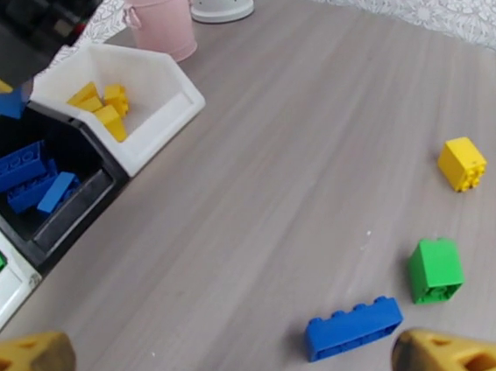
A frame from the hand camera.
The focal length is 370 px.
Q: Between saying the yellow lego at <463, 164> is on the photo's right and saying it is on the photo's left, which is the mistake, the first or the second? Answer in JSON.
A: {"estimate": "the second"}
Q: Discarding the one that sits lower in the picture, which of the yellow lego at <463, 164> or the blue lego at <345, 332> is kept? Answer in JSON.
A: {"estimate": "the yellow lego"}
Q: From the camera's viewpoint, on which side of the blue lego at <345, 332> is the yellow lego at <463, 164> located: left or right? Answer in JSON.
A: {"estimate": "right"}
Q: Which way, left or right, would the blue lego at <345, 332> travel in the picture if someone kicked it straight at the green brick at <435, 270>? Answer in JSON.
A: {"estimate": "right"}
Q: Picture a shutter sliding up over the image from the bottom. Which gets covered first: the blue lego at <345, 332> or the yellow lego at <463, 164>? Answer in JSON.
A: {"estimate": "the blue lego"}
